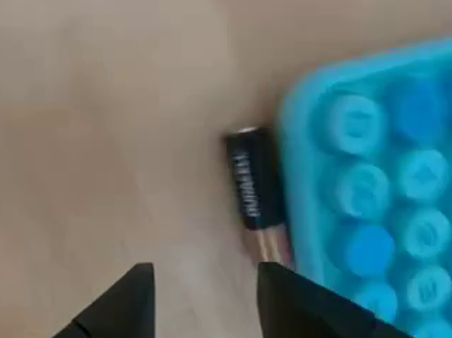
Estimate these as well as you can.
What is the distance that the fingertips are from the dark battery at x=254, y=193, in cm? Approximately 4.3 cm.
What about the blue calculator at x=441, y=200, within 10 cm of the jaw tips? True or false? True.
